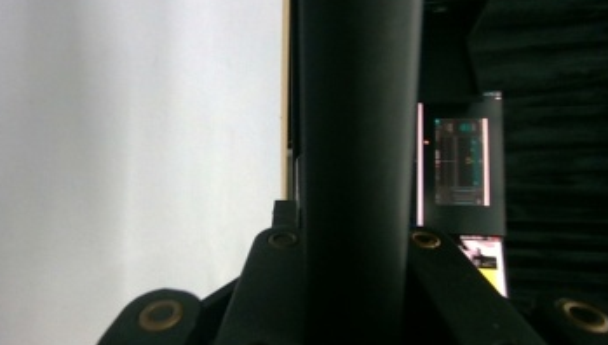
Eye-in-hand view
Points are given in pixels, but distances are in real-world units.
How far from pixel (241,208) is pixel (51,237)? 7.4 inches.
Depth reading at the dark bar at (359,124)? 1.8 inches.
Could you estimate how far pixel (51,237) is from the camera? 5.8 inches.
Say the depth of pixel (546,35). 78.8 inches.
